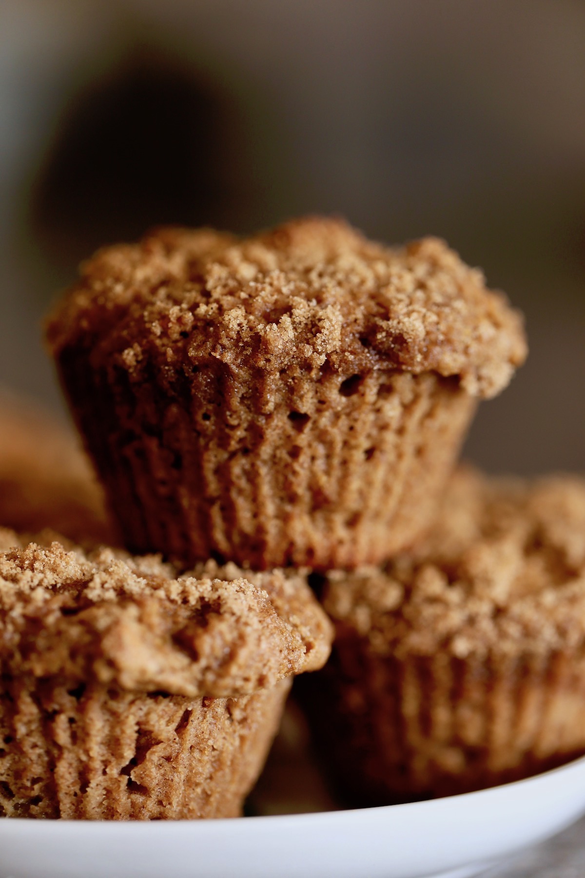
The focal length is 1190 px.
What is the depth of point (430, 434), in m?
0.195
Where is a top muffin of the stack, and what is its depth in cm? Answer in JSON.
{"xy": [280, 390], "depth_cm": 17.5}
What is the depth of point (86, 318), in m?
0.188
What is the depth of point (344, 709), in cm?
21.0
